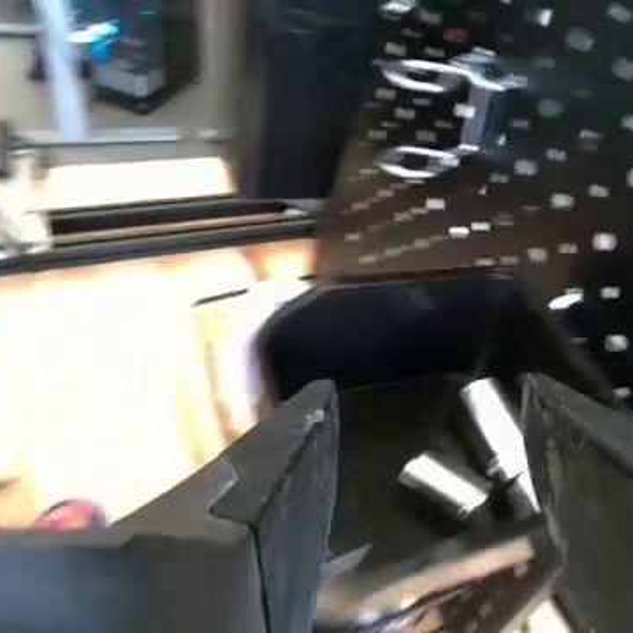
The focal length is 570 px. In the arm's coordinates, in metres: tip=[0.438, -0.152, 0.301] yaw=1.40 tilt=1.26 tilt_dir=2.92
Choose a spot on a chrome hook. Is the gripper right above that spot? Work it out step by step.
Chrome hook: pixel (475, 115)
Where the gripper would land: (360, 590)
Gap right in the image ~ 0.034 m
Gap up in the image ~ 0.168 m
Image right, in the arm's axes = (cos(yaw), sin(yaw)) = (cos(1.40), sin(1.40)) = (0.170, 0.985)
Image up, in the arm's axes = (-sin(yaw), cos(yaw)) = (-0.985, 0.170)
Move = gap right * image right + gap up * image up = 0.034 * (0.170, 0.985) + 0.168 * (-0.985, 0.170) = (-0.160, 0.062) m
Goal = tip + move = (0.438, -0.152) + (-0.160, 0.062) = (0.278, -0.090) m
Length of the move = sqrt((-0.160)**2 + 0.062**2) = 0.172 m
Lined up (within 0.02 m)? 0.172 >= 0.02, so no
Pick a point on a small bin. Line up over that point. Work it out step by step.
Small bin: pixel (391, 380)
Where the gripper would land: (360, 590)
Gap right in the image ~ 0.010 m
Gap up in the image ~ 0.082 m
Image right, in the arm's axes = (cos(yaw), sin(yaw)) = (cos(1.40), sin(1.40)) = (0.170, 0.985)
Image up, in the arm's axes = (-sin(yaw), cos(yaw)) = (-0.985, 0.170)
Move = gap right * image right + gap up * image up = 0.010 * (0.170, 0.985) + 0.082 * (-0.985, 0.170) = (-0.079, 0.024) m
Goal = tip + move = (0.438, -0.152) + (-0.079, 0.024) = (0.359, -0.128) m
Length of the move = sqrt((-0.079)**2 + 0.024**2) = 0.083 m
Lined up to begin with (within 0.02 m)? 0.083 >= 0.02, so no
